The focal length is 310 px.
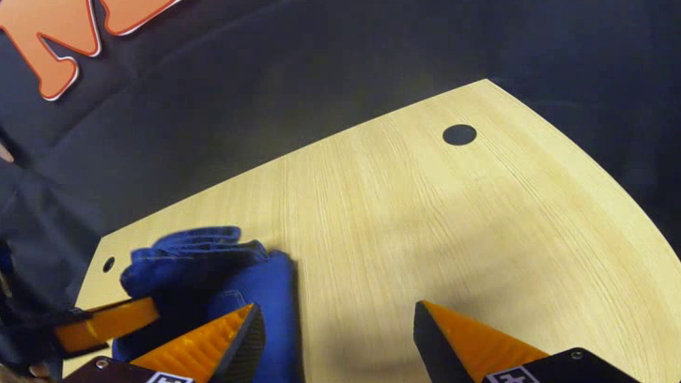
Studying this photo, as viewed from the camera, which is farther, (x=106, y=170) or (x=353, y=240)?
(x=106, y=170)

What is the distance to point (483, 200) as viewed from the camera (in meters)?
0.344

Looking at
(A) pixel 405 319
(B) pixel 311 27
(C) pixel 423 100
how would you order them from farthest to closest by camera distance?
1. (C) pixel 423 100
2. (B) pixel 311 27
3. (A) pixel 405 319

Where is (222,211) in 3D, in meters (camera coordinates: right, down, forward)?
(-0.230, 0.046, 0.553)

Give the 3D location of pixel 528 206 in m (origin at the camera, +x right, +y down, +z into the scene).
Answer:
(0.225, 0.022, 0.309)

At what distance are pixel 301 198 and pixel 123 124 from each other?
384 millimetres

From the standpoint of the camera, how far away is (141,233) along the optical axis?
63.1cm

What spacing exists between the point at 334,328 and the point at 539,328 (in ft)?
0.715

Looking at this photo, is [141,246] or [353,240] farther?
[141,246]

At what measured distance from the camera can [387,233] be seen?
0.371m

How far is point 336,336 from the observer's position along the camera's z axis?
29.5 centimetres

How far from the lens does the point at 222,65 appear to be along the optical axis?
415 millimetres

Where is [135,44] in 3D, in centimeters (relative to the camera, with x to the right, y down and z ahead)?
(-32.1, -26.2, 33.7)

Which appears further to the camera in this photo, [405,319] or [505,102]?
[505,102]

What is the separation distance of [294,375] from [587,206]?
392 millimetres

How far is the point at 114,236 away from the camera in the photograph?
69.4 centimetres

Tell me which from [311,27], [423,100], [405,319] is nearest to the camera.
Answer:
[405,319]

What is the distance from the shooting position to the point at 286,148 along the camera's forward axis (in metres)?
0.587

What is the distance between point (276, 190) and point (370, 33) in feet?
1.134

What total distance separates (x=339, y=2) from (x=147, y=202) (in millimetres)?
652

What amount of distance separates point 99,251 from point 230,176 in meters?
0.557

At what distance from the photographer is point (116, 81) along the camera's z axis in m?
0.376

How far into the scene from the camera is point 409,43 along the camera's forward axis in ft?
1.436
